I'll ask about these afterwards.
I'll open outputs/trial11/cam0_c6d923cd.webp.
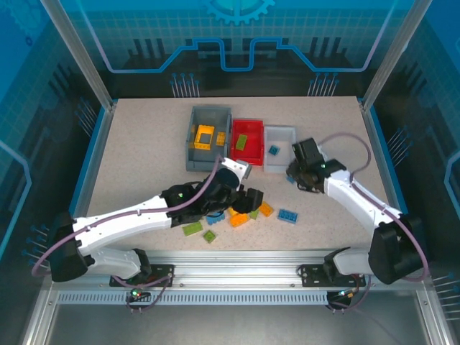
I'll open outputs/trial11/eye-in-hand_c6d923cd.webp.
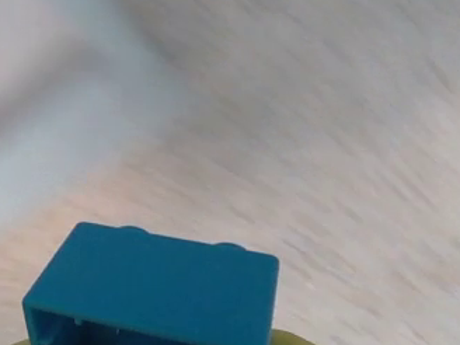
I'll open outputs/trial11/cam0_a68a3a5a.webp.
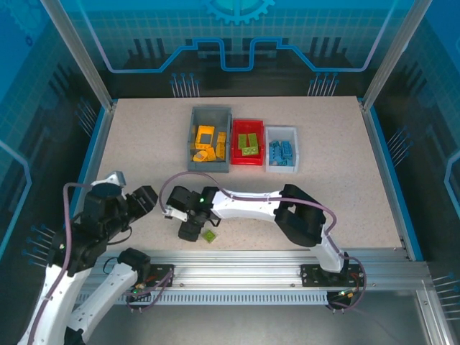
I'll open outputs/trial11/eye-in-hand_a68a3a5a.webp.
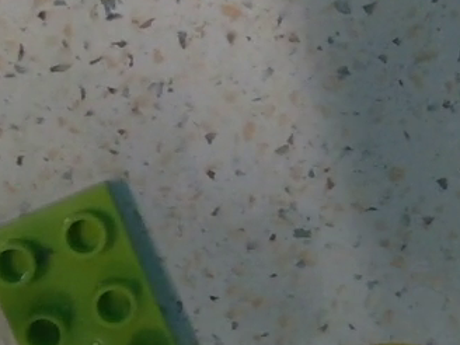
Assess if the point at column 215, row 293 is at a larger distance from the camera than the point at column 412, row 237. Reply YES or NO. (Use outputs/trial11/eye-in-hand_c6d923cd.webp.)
NO
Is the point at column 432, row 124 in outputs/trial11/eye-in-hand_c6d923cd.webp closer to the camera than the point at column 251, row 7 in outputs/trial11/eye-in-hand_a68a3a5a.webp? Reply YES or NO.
NO
